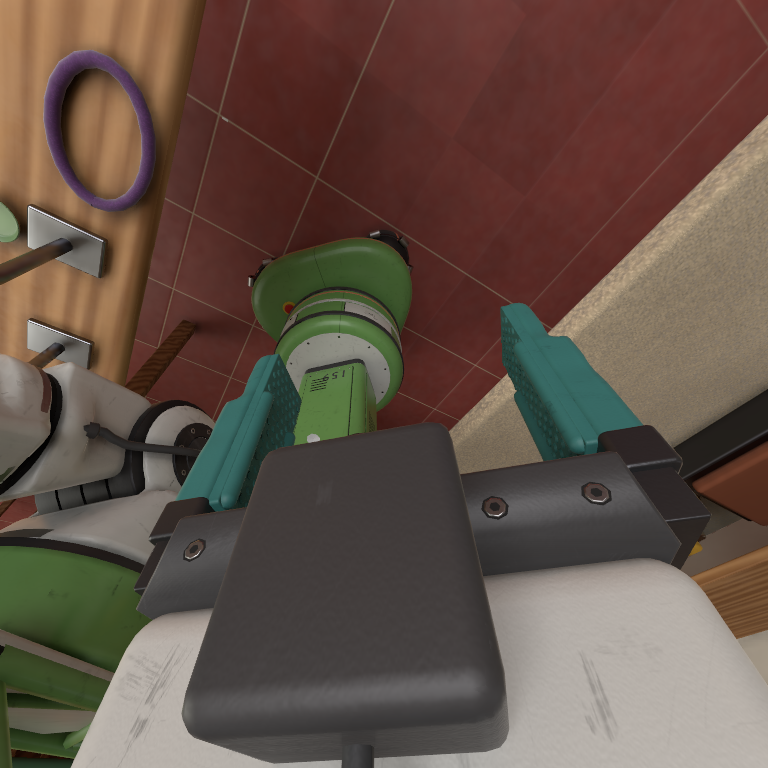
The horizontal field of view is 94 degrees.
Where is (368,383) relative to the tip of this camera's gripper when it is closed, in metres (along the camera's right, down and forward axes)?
(-0.046, 0.010, 0.825)

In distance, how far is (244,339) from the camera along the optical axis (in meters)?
1.552

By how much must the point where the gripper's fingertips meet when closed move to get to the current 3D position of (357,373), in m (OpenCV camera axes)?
(-0.075, -0.017, 0.803)

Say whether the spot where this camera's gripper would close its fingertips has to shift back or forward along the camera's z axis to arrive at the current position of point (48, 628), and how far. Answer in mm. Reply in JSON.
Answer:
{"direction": "forward", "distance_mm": 19}

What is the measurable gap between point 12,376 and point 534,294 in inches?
60.84

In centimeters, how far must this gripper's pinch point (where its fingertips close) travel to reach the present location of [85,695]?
22.4

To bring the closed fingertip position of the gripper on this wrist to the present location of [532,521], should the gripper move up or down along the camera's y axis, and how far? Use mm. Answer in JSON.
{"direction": "down", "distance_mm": 36}

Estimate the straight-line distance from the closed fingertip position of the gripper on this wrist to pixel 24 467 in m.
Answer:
0.224

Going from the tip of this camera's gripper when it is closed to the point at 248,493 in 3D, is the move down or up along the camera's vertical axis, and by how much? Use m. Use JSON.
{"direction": "down", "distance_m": 0.046}

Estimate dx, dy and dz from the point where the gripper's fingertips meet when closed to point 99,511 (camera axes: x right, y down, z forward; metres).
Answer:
(-0.188, 0.095, 0.073)

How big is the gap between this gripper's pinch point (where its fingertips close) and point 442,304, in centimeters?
137.5

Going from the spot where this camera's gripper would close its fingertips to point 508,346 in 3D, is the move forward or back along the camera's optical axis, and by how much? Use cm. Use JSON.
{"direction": "back", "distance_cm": 1.8}

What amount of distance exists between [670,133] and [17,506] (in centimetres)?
377.2

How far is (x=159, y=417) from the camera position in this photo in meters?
0.288

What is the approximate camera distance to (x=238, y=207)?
1.229m

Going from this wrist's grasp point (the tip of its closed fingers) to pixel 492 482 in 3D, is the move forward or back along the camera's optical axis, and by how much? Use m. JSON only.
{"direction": "back", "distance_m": 0.088}

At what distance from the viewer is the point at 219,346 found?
157.1 cm

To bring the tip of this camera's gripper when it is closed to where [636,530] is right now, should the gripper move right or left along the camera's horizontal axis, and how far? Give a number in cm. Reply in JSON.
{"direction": "right", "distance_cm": 3.7}

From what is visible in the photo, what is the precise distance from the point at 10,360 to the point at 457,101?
1271mm

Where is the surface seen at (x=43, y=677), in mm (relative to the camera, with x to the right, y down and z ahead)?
(-152, 131, 159)
